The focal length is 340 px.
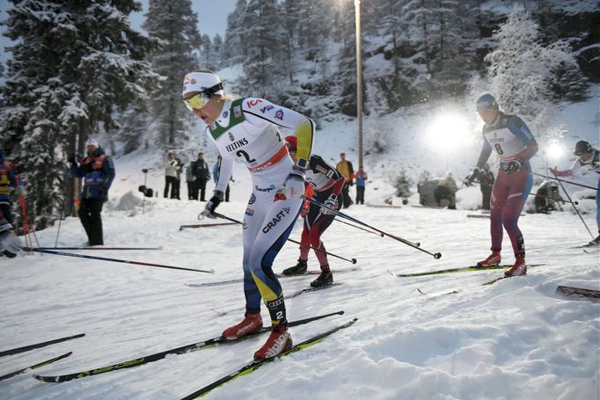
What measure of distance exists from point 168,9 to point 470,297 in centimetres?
3587

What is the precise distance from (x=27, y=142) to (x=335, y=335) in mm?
14971

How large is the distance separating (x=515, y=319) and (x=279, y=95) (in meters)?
40.1

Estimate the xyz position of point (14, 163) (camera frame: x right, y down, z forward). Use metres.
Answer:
(-11.51, -1.45, 13.77)

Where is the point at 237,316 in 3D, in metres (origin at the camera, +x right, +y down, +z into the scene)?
(-0.74, 1.37, 4.00)

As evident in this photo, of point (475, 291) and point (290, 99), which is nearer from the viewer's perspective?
point (475, 291)

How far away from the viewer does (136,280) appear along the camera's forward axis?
19.8 feet

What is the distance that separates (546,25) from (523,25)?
19784 millimetres

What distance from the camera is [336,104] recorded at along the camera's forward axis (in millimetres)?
40938

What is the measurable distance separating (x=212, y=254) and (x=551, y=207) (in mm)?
13490

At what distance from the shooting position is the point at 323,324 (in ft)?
11.2

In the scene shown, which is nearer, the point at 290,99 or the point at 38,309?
the point at 38,309

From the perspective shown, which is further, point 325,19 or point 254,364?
point 325,19

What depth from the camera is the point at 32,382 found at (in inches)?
109

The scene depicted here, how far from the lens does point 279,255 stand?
7.87m

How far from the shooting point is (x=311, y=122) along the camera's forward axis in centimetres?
307

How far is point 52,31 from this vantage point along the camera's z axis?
12.5 m

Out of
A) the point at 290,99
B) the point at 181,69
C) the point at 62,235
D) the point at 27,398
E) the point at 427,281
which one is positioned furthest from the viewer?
the point at 290,99

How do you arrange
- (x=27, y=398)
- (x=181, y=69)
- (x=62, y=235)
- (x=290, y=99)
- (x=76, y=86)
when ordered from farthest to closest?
(x=290, y=99) > (x=181, y=69) > (x=76, y=86) > (x=62, y=235) > (x=27, y=398)

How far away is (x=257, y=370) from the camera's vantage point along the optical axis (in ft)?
8.52

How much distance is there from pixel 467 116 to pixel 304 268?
28.2m

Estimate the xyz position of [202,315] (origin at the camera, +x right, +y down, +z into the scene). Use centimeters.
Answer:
(-118, 140, 416)

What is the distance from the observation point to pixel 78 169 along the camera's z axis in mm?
8109
